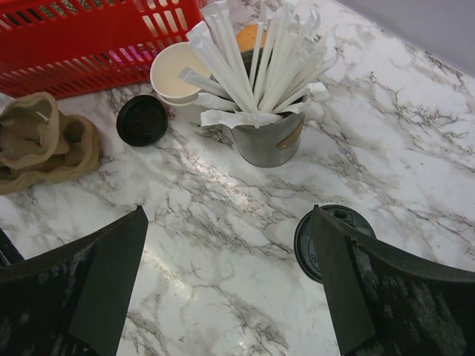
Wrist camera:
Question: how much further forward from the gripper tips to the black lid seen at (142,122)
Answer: 325 mm

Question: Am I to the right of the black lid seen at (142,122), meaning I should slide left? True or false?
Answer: true

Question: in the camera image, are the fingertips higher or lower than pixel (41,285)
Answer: higher

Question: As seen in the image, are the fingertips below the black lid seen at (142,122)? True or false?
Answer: true

